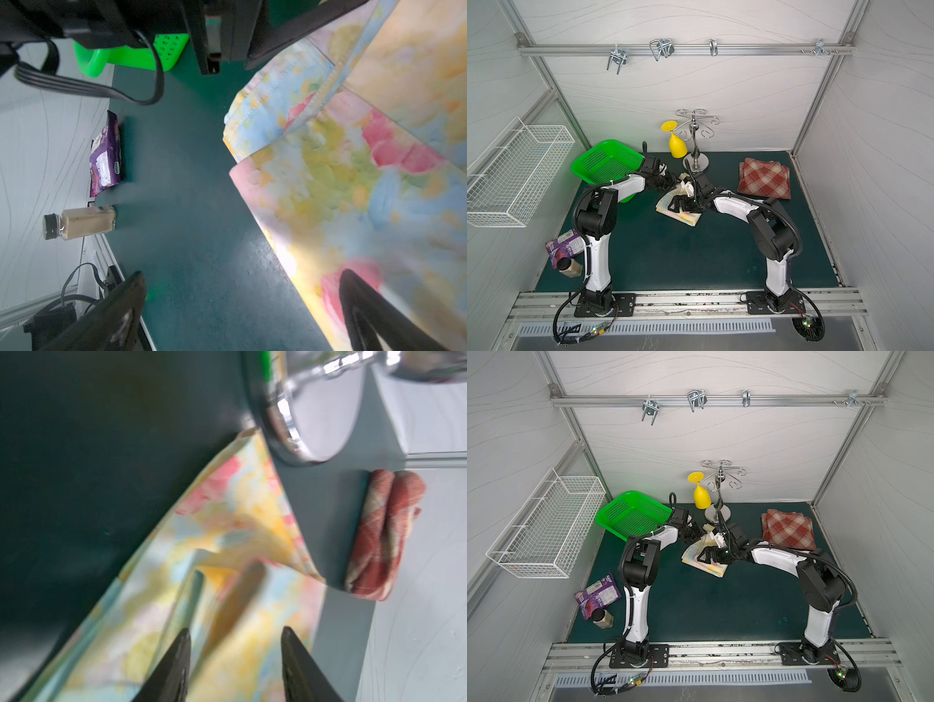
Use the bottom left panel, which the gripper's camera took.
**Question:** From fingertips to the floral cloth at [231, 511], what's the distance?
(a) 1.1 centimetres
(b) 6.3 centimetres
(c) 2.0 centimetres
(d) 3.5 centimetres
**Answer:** (b) 6.3 centimetres

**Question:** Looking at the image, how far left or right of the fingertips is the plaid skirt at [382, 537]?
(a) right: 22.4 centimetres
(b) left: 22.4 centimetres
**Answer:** (a) right: 22.4 centimetres

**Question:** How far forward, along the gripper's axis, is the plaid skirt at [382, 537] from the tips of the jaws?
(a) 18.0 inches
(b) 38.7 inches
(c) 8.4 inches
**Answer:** (c) 8.4 inches

